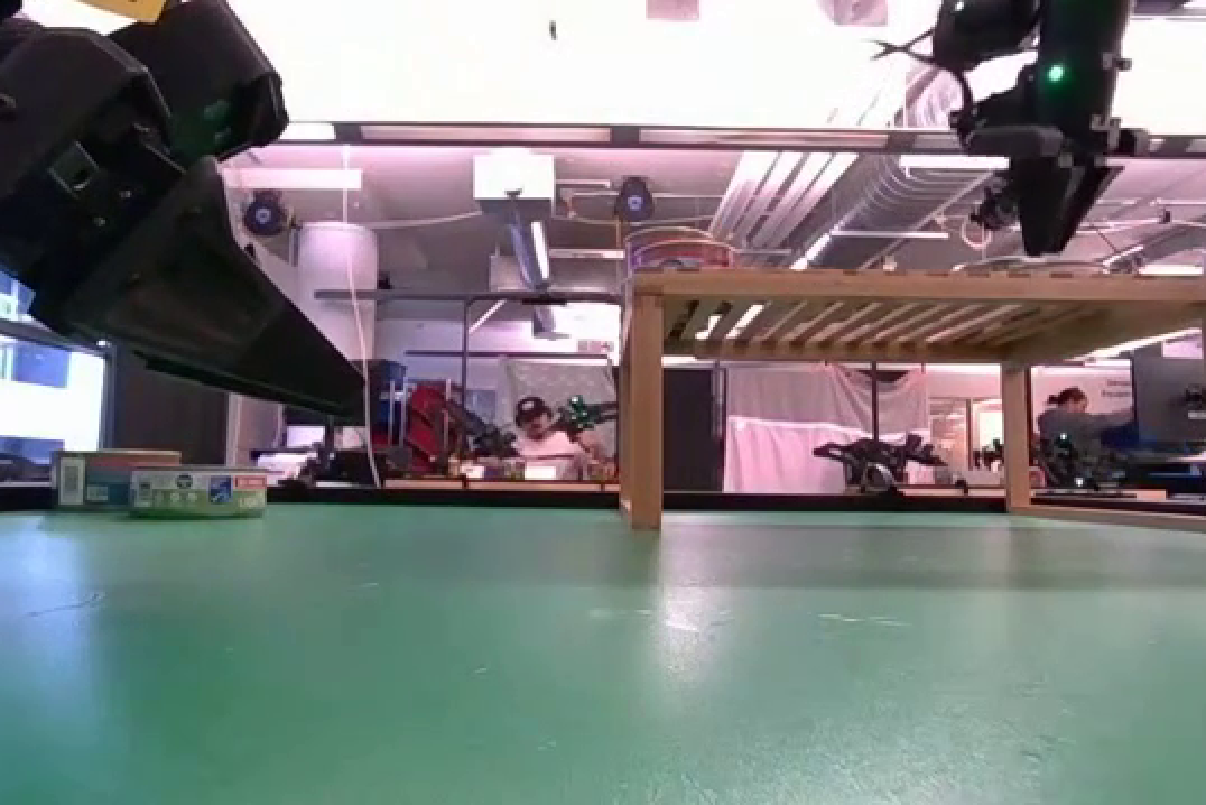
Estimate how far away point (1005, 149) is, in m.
0.52
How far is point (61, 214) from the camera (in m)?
0.20
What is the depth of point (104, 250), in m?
0.19
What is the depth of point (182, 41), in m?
0.23
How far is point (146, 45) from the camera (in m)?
0.23
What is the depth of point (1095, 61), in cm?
52.5
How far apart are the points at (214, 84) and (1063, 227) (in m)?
0.62
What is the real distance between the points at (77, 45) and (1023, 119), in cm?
62.5
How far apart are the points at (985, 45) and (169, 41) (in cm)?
59.8
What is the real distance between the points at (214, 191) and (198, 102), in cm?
4.8
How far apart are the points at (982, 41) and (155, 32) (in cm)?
59.8
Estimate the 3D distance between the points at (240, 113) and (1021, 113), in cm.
56.7
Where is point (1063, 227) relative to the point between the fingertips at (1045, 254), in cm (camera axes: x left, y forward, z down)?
-1.3, -0.3, -2.1
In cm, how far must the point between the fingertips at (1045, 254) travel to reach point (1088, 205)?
4.6
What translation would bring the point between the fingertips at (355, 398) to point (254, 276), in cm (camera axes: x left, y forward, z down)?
1.8, -3.8, -3.6
